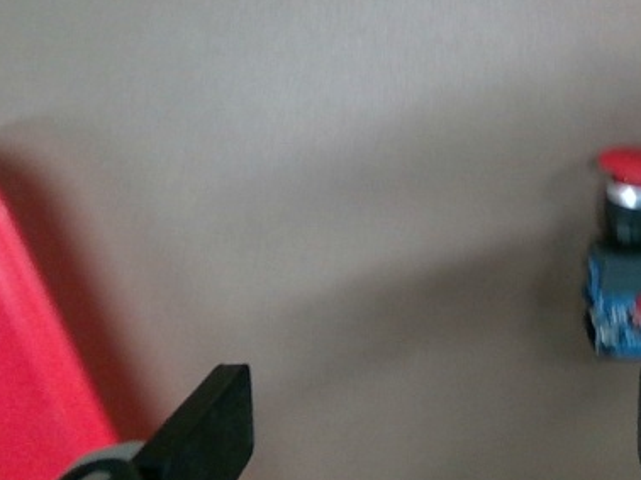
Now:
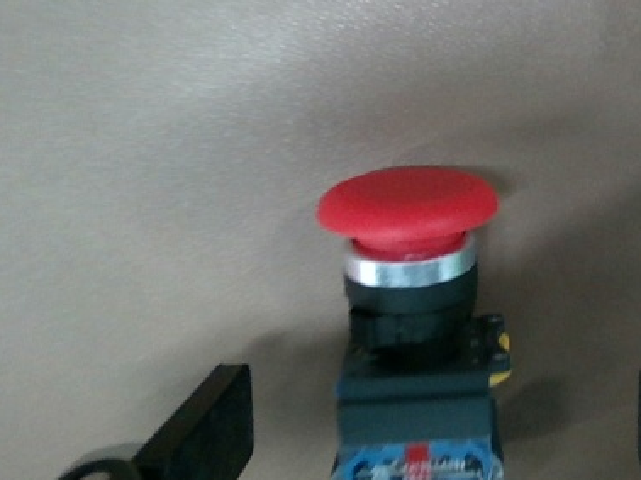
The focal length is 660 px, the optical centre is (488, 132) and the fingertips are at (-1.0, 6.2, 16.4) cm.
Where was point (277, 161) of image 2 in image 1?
[556, 133]
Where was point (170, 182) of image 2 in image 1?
[477, 140]
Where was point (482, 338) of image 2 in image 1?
out of view
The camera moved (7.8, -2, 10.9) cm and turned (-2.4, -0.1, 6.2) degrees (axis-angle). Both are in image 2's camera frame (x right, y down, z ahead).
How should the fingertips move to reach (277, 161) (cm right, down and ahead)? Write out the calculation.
In image 1: (556, 133)
Lens distortion: small
With the camera's turn undone = (556, 133) rotated by (2.4, 0.1, -6.2) degrees = (555, 98)
Disparity in x = 555 - 277 = 278 px
Pixels from centre = 555 - 488 = 67 px
Depth = (focal length × move right - pixels from centre × move ahead) / disparity = (660 × 7.8 - 67 × 10.9) / 278 = (5148 - 730.3) / 278 = 4417.7 / 278 = 15.9 cm
Right of the camera = (x - centre x) × depth / focal length = (277 - 488) × 15.9 / 660 = -5.1 cm
Down from the camera = (y - centre y) × depth / focal length = (161 - 132) × 15.9 / 660 = 0.7 cm
From the fingertips = (right, down, depth) - fingertips = (-5.1, 0.7, 15.9) - (-1.0, 6.2, 16.4) = (-4.1, -5.5, -0.5) cm
Between the fingers? no
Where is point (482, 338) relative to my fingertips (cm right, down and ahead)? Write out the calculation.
In image 1: out of view, so can't triangulate
Depth ≈ 14.8 cm
Right of the camera = (x - centre x) × depth / focal length = (482 - 488) × 14.8 / 660 = -0.1 cm
Down from the camera = (y - centre y) × depth / focal length = (338 - 132) × 14.8 / 660 = 4.6 cm
From the fingertips = (right, down, depth) - fingertips = (-0.1, 4.6, 14.8) - (-1.0, 6.2, 16.4) = (0.9, -1.6, -1.6) cm
Between the fingers? maybe
